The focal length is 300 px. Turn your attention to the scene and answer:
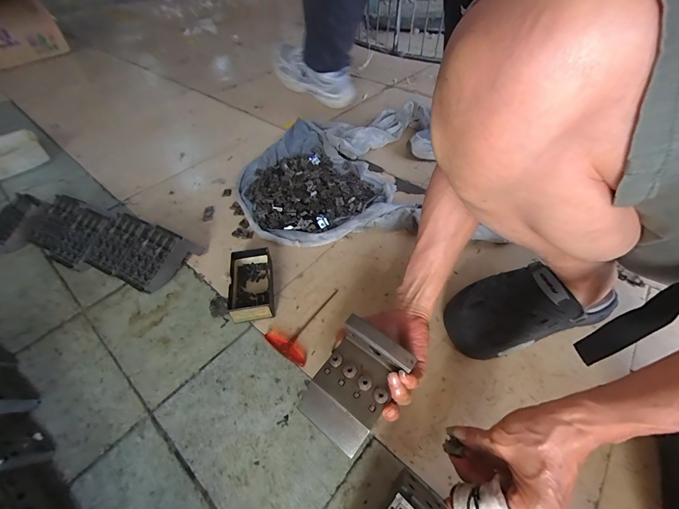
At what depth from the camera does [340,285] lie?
1.807ft

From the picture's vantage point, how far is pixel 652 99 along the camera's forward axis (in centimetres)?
13.7

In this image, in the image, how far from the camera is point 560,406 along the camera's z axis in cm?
27.5

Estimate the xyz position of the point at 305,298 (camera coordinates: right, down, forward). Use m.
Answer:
(-0.061, 0.078, 0.534)

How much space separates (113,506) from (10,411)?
0.646ft

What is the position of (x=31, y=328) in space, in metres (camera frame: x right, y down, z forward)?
(-0.517, 0.124, 0.504)

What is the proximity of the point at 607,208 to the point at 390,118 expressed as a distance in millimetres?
855

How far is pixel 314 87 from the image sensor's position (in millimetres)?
917

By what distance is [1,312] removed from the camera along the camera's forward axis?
51.8 centimetres

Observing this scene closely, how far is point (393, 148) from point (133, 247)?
2.252 ft

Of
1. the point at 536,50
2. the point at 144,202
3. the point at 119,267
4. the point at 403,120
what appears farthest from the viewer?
the point at 403,120

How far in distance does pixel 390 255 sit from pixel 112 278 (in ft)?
1.747

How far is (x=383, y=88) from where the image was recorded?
115.3 centimetres

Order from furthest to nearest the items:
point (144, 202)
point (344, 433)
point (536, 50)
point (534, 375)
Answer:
1. point (144, 202)
2. point (534, 375)
3. point (344, 433)
4. point (536, 50)

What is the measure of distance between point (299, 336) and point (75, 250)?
477 mm

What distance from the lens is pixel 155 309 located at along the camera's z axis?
0.535 meters

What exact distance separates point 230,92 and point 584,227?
126.8 cm

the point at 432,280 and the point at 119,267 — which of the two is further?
the point at 119,267

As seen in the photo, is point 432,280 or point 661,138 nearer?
point 661,138

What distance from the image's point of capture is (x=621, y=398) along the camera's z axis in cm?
24.4

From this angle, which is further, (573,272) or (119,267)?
(119,267)

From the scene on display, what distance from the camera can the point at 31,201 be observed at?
0.644 m

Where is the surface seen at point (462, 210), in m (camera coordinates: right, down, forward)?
(0.164, -0.058, 0.400)
